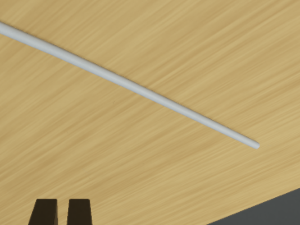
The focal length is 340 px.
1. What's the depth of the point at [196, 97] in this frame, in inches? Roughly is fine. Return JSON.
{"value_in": 11}
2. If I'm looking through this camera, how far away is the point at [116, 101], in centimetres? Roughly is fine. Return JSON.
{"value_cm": 26}
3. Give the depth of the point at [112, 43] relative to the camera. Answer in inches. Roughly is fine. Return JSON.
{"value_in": 9}
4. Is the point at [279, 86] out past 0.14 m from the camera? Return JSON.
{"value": true}
